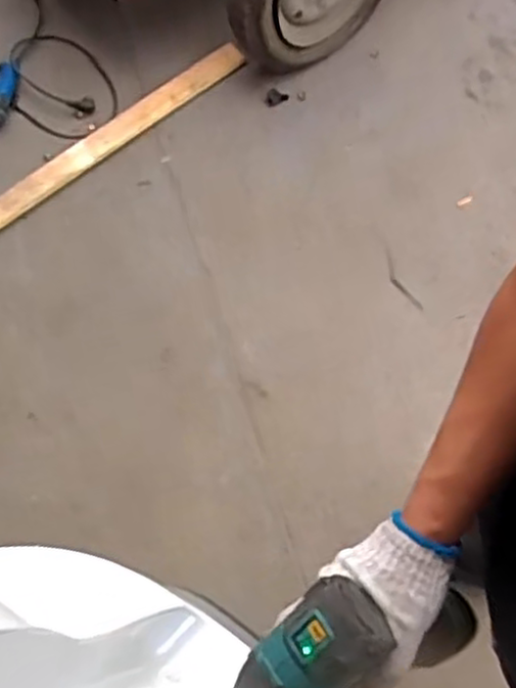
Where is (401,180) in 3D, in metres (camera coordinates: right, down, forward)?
(0.311, -0.356, 1.611)

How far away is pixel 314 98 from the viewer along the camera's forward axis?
1693mm

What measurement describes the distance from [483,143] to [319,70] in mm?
421

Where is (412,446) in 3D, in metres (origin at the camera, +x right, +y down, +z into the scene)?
(0.275, 0.182, 1.341)

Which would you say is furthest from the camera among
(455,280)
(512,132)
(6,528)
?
(512,132)

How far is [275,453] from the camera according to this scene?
53.75 inches

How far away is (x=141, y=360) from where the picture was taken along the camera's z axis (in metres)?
1.473

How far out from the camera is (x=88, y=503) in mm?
1307

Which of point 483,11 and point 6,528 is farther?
point 483,11

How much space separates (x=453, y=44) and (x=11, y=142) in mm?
1056

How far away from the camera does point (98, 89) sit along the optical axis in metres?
1.761

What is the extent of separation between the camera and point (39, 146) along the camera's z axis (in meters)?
1.686

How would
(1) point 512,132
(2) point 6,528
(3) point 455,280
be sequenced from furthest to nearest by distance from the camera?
(1) point 512,132, (3) point 455,280, (2) point 6,528

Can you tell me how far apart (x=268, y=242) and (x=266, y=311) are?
0.511 ft

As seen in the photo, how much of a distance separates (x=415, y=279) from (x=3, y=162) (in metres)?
0.955

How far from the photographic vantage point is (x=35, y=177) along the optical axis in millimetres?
1634

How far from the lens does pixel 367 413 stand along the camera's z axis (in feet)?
4.528

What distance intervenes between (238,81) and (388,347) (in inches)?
29.47

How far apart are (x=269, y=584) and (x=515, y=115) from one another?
114.8 cm

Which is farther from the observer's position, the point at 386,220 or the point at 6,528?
the point at 386,220

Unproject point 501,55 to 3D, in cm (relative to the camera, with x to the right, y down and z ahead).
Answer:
(57.6, -68.2, 174.7)

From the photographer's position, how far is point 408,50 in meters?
1.745

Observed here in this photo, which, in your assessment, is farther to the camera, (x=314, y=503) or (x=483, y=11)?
(x=483, y=11)
